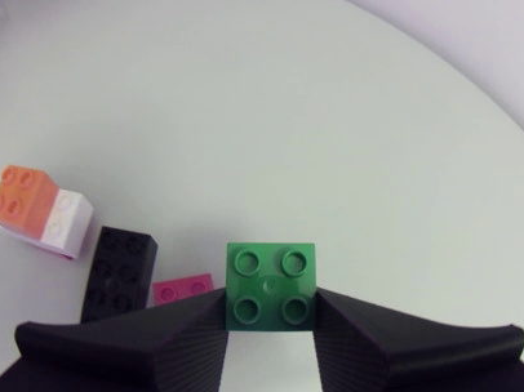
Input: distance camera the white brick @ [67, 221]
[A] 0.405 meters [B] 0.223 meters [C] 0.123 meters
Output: [C] 0.123 meters
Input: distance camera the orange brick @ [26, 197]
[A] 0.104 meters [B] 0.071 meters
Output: [A] 0.104 meters
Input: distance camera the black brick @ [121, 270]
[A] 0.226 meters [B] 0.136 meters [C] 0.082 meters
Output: [B] 0.136 meters
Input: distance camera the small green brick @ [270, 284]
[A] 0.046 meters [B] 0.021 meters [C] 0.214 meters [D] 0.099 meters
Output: [D] 0.099 meters
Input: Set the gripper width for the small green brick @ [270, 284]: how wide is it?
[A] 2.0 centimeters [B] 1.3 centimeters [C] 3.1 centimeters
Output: [C] 3.1 centimeters
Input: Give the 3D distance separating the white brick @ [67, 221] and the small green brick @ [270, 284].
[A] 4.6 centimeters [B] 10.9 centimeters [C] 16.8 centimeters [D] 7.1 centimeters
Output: [B] 10.9 centimeters
